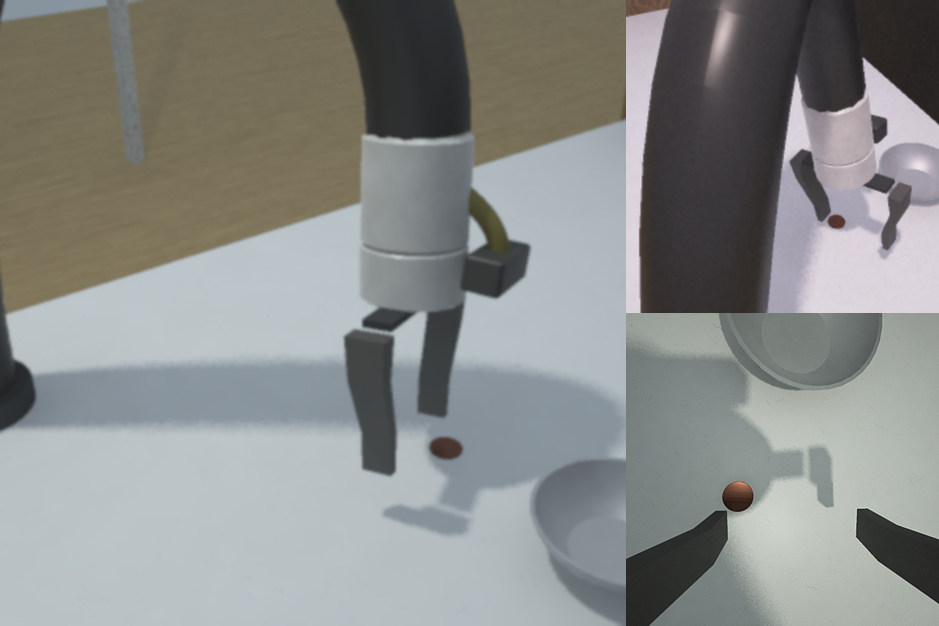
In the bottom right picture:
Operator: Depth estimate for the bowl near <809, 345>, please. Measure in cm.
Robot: The camera is 14.9 cm from the bowl near <809, 345>.
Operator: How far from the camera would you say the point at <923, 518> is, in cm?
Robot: Looks like 18.2 cm.
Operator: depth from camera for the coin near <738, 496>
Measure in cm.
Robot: 13.9 cm, roughly.
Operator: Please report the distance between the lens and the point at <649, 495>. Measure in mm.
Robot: Approximately 128 mm.
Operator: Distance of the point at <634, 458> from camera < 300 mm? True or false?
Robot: true
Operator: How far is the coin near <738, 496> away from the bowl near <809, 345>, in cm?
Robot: Somewhere around 14.2 cm.
